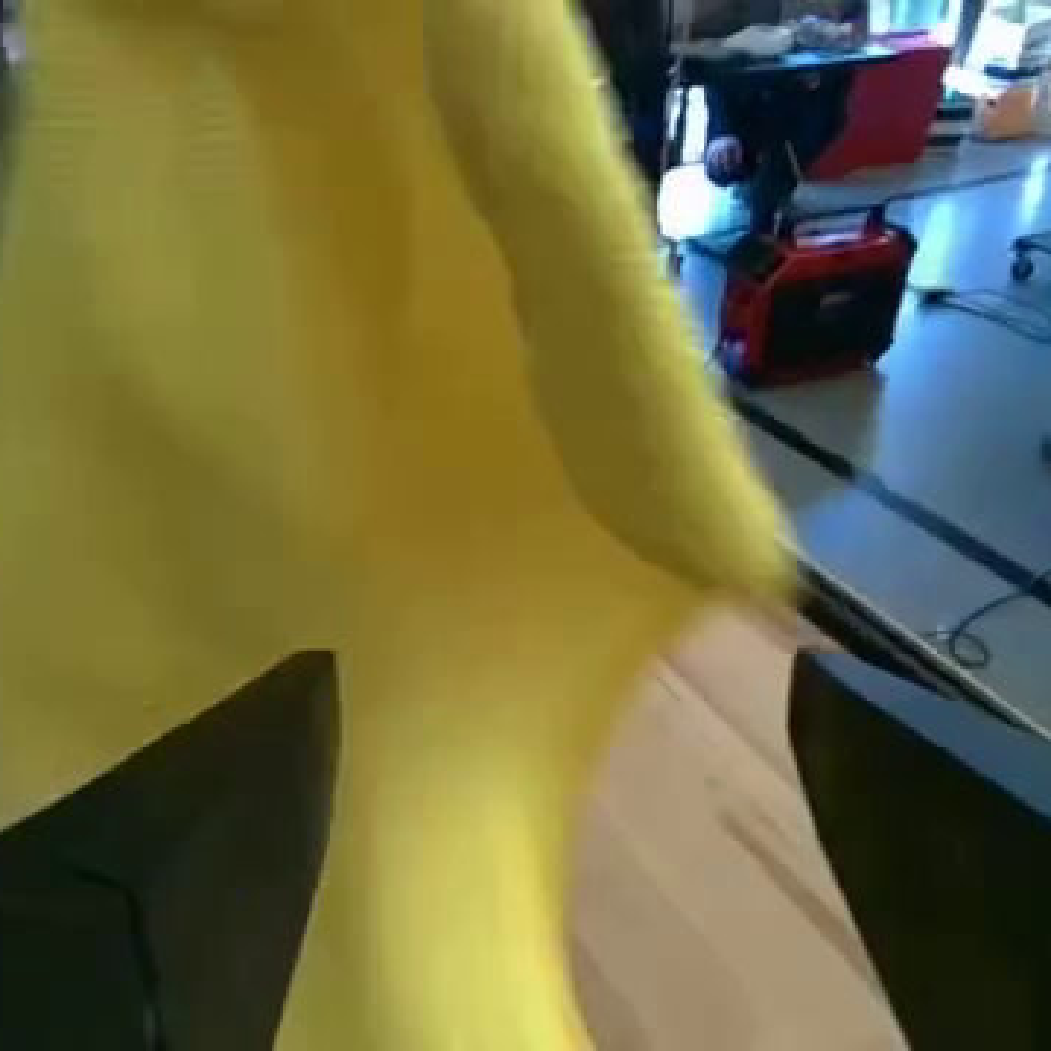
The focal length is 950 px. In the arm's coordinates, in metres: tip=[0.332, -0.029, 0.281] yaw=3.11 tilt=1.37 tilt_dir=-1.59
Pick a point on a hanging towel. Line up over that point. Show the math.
Hanging towel: pixel (325, 439)
Going straight down, the gripper lands: below the picture
Gap right in the picture ≈ -0.033 m
Gap up in the picture ≈ 0.034 m
Picture right, in the arm's axes = (cos(yaw), sin(yaw)) = (cos(3.11), sin(3.11)) = (-1.000, 0.032)
Picture up, in the arm's axes = (-sin(yaw), cos(yaw)) = (-0.032, -1.000)
Move = gap right × picture right + gap up × picture up = -0.033 × (-1.000, 0.032) + 0.034 × (-0.032, -1.000) = (0.032, -0.035) m
Goal = tip + move = (0.332, -0.029) + (0.032, -0.035) = (0.364, -0.064) m
Length of the move = √(0.032² + (-0.035)²) = 0.047 m
Lined up before moving (within 0.02 m)? 0.047 ≥ 0.02, so no
